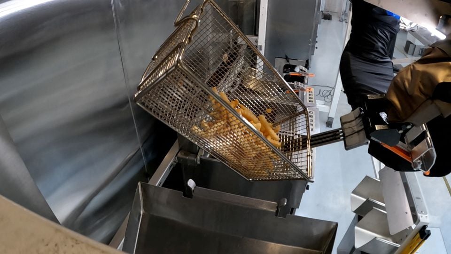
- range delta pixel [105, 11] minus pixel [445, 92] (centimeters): 26.9
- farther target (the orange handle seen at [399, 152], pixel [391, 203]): pixel [391, 203]
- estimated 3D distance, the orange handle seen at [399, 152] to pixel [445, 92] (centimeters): 19.6
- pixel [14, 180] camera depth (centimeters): 85.7
